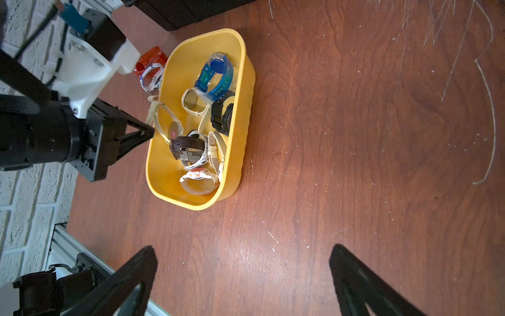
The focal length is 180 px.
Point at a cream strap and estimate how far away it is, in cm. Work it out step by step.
Location: (216, 142)
Endpoints: (217, 132), (217, 174)
Apparent size = 174 - 132 = 42 px
Real size: about 6.7 cm
Depth = focal length * real size / apparent size = 180 * 6.7 / 42 = 28.7 cm
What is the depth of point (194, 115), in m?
0.328
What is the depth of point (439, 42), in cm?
19.0
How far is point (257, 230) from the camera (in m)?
0.257
